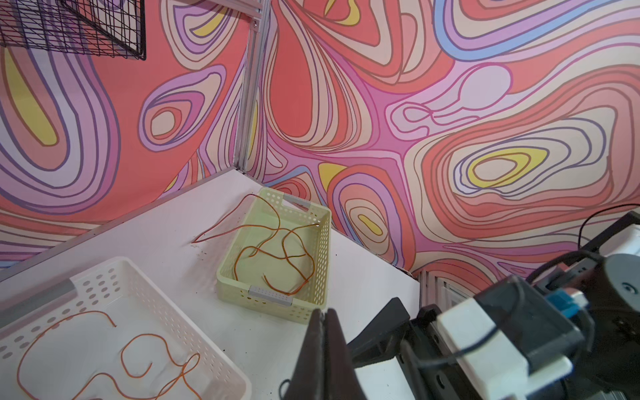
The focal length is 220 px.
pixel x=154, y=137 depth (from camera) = 52.8 cm
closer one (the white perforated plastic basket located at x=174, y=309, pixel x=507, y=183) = The white perforated plastic basket located at x=174, y=309
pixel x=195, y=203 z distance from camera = 62.0 cm
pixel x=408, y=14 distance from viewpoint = 48.7 cm
